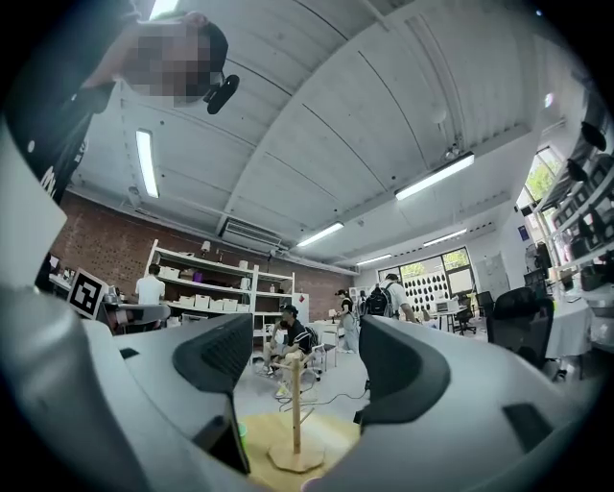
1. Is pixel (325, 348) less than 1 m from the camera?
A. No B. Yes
A.
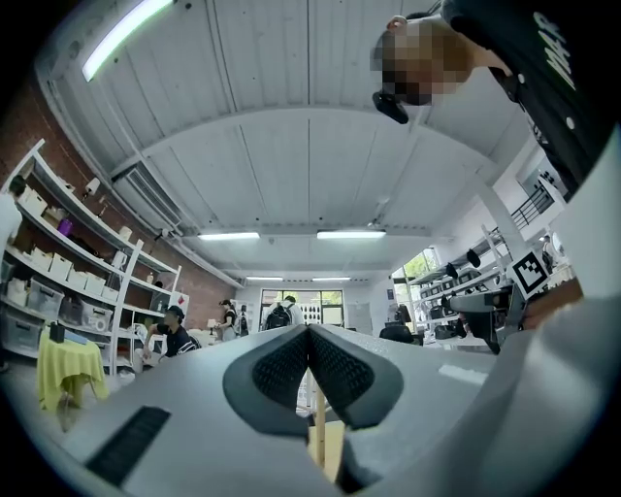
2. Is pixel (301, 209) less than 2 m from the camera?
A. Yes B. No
B.
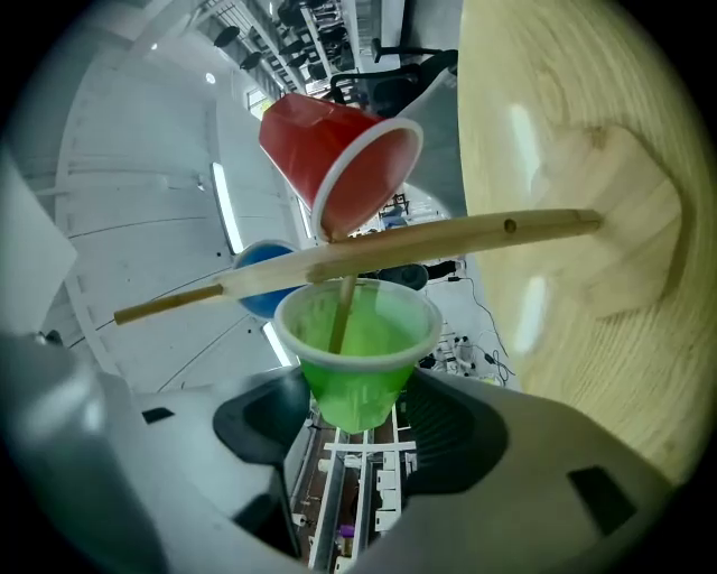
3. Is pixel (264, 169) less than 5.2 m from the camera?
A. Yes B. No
A.
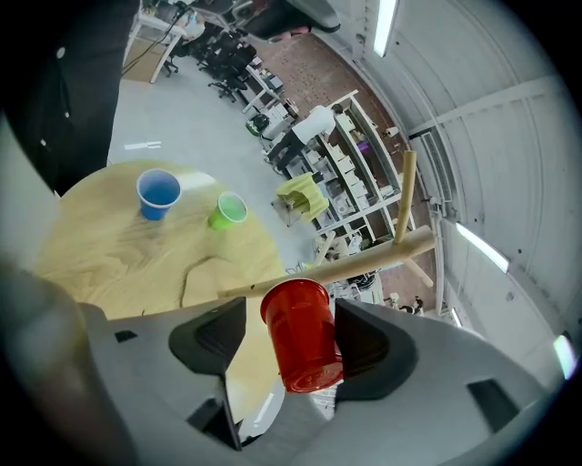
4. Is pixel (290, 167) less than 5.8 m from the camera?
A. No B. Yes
B.
